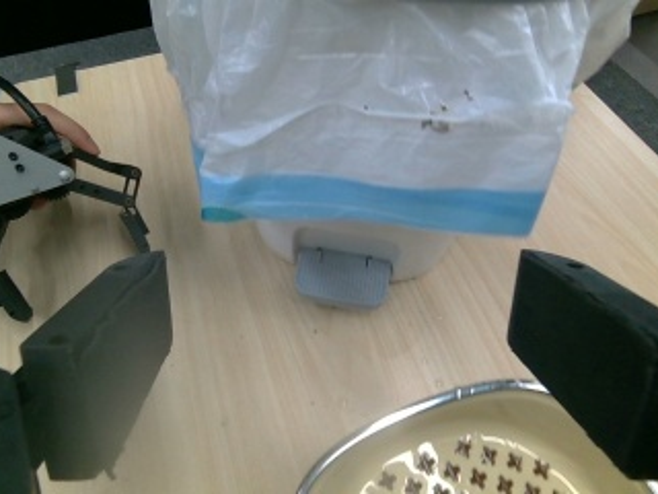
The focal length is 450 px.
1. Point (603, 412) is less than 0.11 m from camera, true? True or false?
True.
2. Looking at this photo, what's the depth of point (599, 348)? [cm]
It's roughly 7.7 cm from the lens.
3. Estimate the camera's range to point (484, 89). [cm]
Estimated at 15.7 cm.
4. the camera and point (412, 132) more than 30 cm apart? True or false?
False.
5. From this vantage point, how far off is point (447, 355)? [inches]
Approximately 13.0 in.
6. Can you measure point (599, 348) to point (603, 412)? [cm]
Looks like 1.0 cm.
